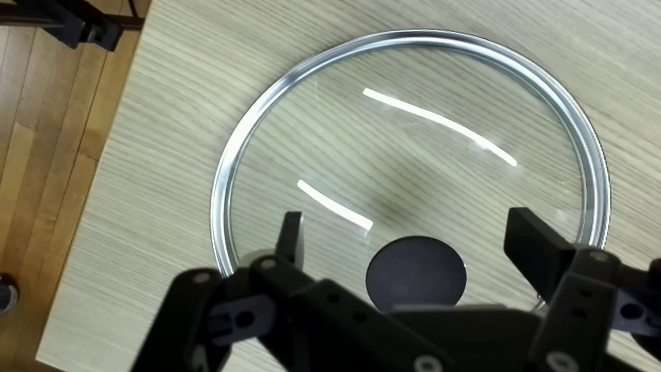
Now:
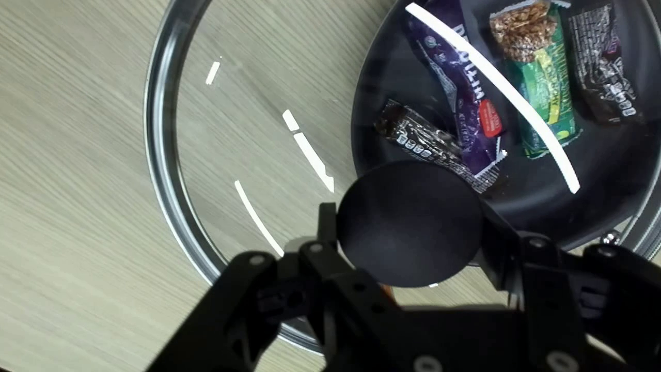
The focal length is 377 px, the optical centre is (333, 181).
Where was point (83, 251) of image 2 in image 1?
[335, 245]
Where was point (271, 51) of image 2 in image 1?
out of view
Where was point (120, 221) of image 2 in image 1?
[381, 185]
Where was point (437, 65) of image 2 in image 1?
out of view
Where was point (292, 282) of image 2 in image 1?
on the gripper
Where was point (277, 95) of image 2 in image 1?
out of view
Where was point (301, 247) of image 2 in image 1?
on the gripper
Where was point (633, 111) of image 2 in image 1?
out of view
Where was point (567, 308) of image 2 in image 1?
on the gripper
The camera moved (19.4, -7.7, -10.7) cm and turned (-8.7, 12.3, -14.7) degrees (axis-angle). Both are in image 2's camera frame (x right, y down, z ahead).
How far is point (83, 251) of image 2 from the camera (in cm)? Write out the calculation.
Match in image 1: (335, 245)
Lens distortion: small
Without the rotation = (335, 245) rotated by (8.7, -12.3, 14.7) degrees = (245, 176)
Disparity in x = 245 - 83 = 162 px
Pixels from centre = 245 - 333 = -88 px
Depth = (focal length · move right - pixels from centre · move ahead) / disparity = (377 · 19.4 - (-88) · (-10.7)) / 162 = (7313.8 - 941.6) / 162 = 6372.2 / 162 = 39.3 cm
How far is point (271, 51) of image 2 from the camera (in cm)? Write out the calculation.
Match in image 1: out of view, so can't triangulate
Depth ≈ 30.6 cm
